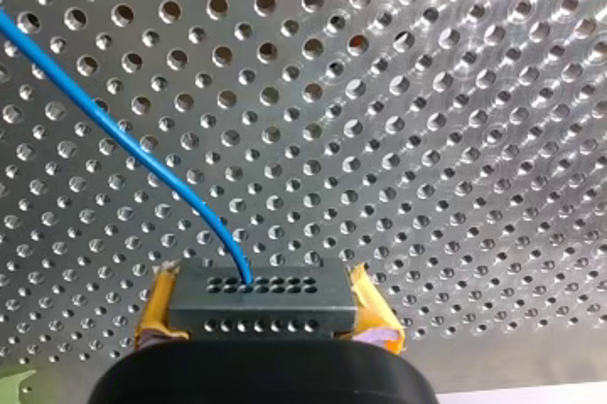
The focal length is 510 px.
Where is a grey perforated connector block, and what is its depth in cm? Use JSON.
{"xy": [295, 305], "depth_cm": 11.1}
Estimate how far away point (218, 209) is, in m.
0.28
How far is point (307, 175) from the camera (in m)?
0.26
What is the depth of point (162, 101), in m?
0.24
